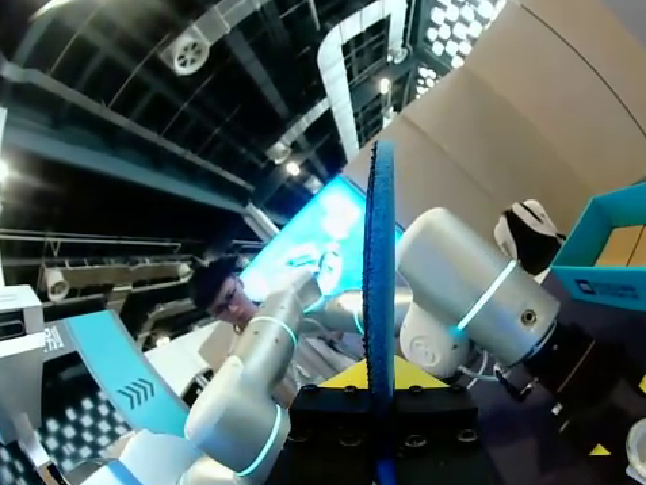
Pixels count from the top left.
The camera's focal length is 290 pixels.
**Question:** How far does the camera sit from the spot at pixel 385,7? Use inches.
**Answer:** 145.8

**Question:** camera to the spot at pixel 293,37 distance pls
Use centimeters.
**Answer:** 408.9

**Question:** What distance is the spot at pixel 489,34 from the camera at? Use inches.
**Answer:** 59.2

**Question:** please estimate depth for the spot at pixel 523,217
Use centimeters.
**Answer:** 146.1

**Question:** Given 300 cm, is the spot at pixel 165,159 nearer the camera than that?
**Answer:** Nope.

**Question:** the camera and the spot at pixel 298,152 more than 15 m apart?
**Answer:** Nope.

